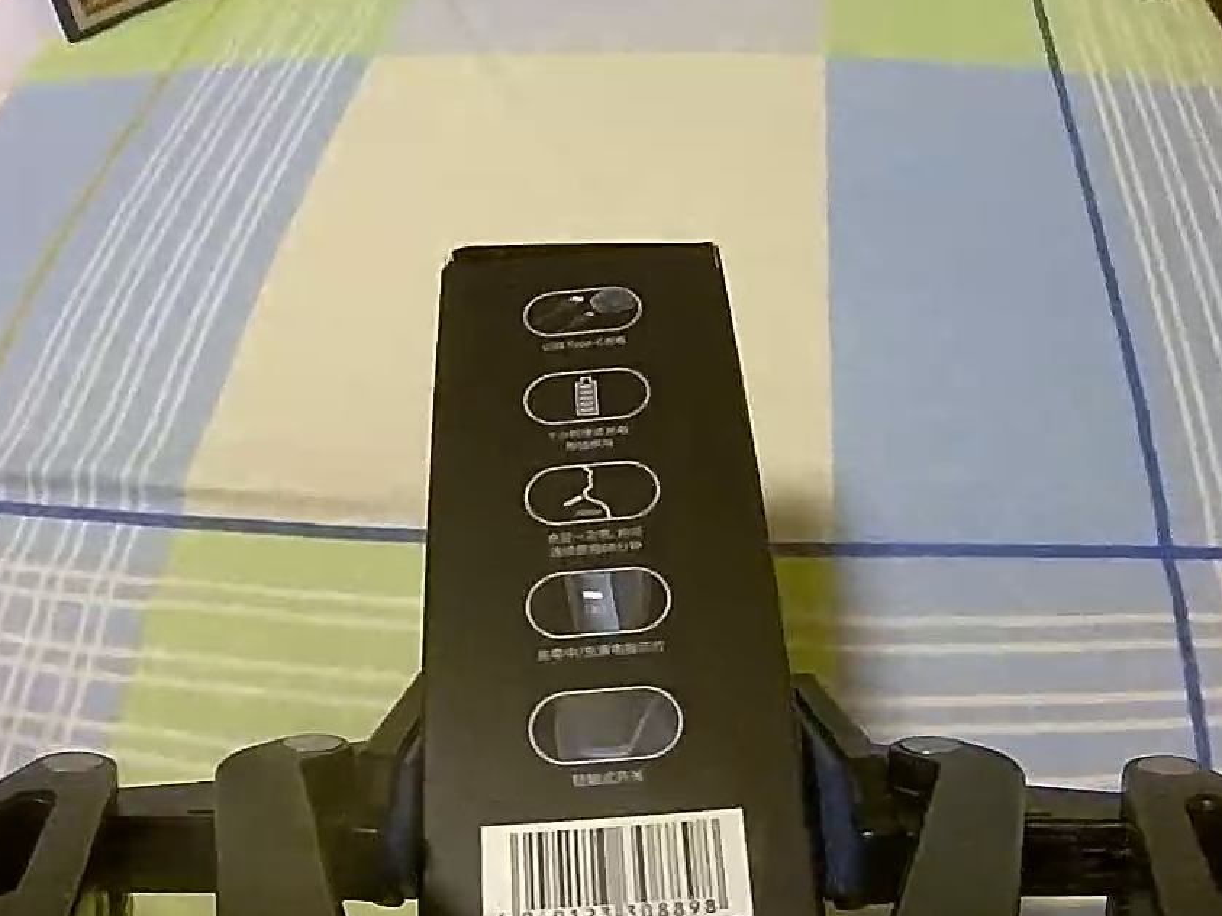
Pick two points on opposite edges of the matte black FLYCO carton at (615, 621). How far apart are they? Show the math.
Actual size ≈ 3.8 cm
Endpoints: (425, 621), (779, 621)
Size in pixels = 779 - 425 = 354 px
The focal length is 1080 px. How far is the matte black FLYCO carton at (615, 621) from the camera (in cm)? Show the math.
Distance from the camera = focal length * actual size / size in pixels = 1080 * 3.8 / 354 = 11.6 cm
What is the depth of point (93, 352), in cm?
26.5
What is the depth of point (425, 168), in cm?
29.8
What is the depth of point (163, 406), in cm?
25.3
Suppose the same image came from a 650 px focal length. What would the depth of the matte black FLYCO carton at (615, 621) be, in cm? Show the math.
Distance from the camera = focal length * actual size / size in pixels = 650 * 3.8 / 354 = 7.0 cm
